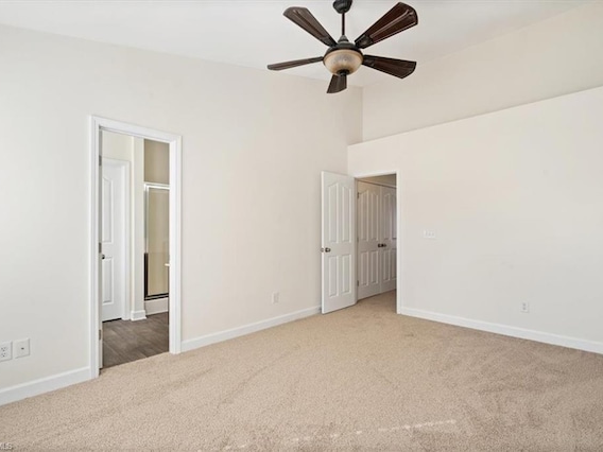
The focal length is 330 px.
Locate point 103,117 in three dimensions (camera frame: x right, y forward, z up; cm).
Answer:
(-164, 280, 90)

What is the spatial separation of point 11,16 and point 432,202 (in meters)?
4.36

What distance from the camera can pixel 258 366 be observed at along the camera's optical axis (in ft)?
9.67

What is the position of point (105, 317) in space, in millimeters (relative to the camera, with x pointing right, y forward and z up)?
(-2584, 4446, -1214)

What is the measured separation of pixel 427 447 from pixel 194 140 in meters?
3.17

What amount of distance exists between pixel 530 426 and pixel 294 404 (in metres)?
1.48

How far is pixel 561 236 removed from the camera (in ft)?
11.1

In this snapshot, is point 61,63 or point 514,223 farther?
point 514,223

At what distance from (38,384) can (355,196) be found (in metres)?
4.21

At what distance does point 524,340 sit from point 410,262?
153 centimetres

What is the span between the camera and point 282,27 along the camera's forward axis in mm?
3121

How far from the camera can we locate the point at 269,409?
226cm

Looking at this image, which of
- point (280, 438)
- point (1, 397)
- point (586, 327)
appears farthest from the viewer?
point (586, 327)

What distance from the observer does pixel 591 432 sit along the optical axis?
1949 mm

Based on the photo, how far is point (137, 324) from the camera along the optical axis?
4352 mm

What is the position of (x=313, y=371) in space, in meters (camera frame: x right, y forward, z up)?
(0.11, 2.83, -1.24)

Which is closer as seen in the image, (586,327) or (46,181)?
(46,181)

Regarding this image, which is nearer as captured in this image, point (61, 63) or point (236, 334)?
point (61, 63)

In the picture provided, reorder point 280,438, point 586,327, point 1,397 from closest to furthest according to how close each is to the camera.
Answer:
point 280,438 → point 1,397 → point 586,327

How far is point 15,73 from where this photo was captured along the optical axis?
2.40 m

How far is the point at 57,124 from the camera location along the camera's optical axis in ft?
8.45

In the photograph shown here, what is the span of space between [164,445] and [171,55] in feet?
10.5

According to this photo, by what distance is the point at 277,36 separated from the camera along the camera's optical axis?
3.27 meters
